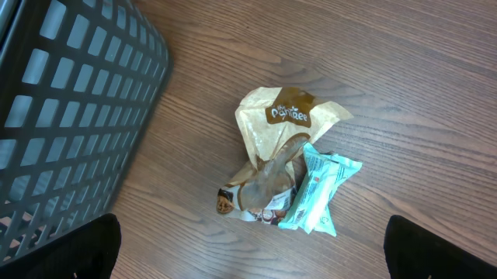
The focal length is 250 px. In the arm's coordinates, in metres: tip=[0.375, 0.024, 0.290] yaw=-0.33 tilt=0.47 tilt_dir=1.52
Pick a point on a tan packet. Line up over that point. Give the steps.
Tan packet: pixel (285, 118)
Going straight down, the gripper lands at: (272, 167)
Gap right in the picture ≈ 0.015 m
Gap up in the picture ≈ 0.060 m
Picture right, in the arm's axes = (cos(yaw), sin(yaw)) = (cos(-0.33), sin(-0.33)) = (0.946, -0.324)
Picture up, in the arm's axes = (-sin(yaw), cos(yaw)) = (0.324, 0.946)
Move = gap right * picture right + gap up * picture up = 0.015 * (0.946, -0.324) + 0.060 * (0.324, 0.946) = (0.034, 0.052) m
Goal = tip + move = (0.375, 0.024) + (0.034, 0.052) = (0.409, 0.076) m
Length of the move = sqrt(0.034^2 + 0.052^2) = 0.062 m
Lined up before moving (within 0.02 m)? 0.062 >= 0.02, so no
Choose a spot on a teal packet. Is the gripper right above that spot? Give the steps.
Teal packet: pixel (330, 167)
Going straight down, the gripper lands at: (272, 167)
Gap right in the picture ≈ 0.076 m
Gap up in the picture ≈ -0.003 m
Picture right, in the arm's axes = (cos(yaw), sin(yaw)) = (cos(-0.33), sin(-0.33)) = (0.946, -0.324)
Picture up, in the arm's axes = (-sin(yaw), cos(yaw)) = (0.324, 0.946)
Move = gap right * picture right + gap up * picture up = 0.076 * (0.946, -0.324) + (-0.003) * (0.324, 0.946) = (0.071, -0.027) m
Goal = tip + move = (0.375, 0.024) + (0.071, -0.027) = (0.446, -0.003) m
Length of the move = sqrt(0.071^2 + (-0.027)^2) = 0.076 m
Lined up (within 0.02 m)? 0.076 >= 0.02, so no
